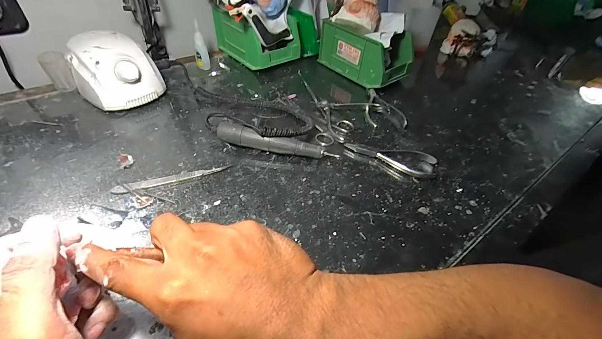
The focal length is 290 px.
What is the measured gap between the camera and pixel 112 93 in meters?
0.418

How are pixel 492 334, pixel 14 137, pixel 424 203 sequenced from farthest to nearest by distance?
pixel 14 137 > pixel 424 203 > pixel 492 334

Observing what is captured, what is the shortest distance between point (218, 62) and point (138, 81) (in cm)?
17.3

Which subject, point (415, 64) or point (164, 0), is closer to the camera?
point (164, 0)

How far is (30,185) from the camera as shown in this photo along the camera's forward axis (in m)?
0.326

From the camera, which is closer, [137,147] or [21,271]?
[21,271]

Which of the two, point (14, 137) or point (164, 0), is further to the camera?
point (164, 0)

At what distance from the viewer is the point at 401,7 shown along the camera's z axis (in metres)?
0.674

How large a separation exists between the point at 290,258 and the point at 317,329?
0.146 ft

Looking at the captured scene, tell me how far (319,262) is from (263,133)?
178 mm

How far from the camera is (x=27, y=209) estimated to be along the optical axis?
0.303 meters

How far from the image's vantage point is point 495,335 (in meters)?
0.187

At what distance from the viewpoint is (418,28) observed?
0.672 metres

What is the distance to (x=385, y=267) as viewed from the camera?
286mm

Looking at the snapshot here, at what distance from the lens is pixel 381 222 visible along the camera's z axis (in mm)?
322

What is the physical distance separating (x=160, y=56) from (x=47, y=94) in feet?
0.626

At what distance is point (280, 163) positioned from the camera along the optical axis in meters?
0.383

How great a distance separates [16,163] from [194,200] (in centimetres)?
23.4

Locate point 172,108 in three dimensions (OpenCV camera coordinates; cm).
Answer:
(-20.7, -9.8, 45.9)

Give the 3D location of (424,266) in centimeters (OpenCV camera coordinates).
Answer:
(12.5, 9.9, 28.9)

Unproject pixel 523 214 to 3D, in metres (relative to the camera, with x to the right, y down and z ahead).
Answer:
(0.271, 0.055, 0.347)

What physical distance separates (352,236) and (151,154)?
10.94 inches

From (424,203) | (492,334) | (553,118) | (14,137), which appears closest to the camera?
(492,334)
